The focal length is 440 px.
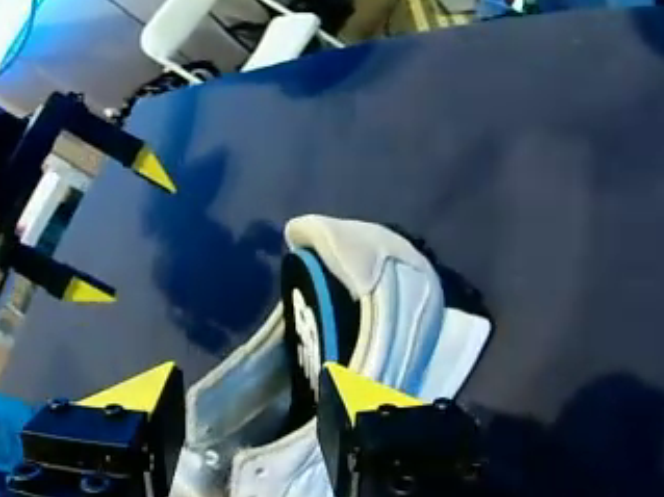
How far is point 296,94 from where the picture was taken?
1.604ft

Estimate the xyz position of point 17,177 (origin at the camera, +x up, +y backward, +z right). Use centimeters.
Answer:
(4.3, -23.6, -20.7)

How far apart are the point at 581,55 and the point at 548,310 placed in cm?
19.1

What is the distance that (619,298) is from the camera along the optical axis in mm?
203

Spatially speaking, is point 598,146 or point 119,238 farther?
point 119,238

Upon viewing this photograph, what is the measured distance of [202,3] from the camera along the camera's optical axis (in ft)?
4.54

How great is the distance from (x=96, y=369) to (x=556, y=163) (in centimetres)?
55.5

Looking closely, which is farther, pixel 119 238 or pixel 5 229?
pixel 119 238

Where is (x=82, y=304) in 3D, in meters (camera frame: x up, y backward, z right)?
(-0.100, -0.622, -0.395)

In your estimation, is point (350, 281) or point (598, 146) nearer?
point (350, 281)

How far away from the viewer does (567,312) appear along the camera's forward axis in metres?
0.22

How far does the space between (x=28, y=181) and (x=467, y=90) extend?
339mm

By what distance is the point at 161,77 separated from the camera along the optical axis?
4.829ft

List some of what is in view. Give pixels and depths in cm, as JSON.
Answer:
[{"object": "shoe", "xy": [394, 317], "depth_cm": 19.7}]

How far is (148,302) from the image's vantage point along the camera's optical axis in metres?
0.49

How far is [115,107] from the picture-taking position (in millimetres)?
1840

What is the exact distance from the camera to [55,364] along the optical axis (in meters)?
0.60

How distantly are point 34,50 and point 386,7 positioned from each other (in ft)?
5.47
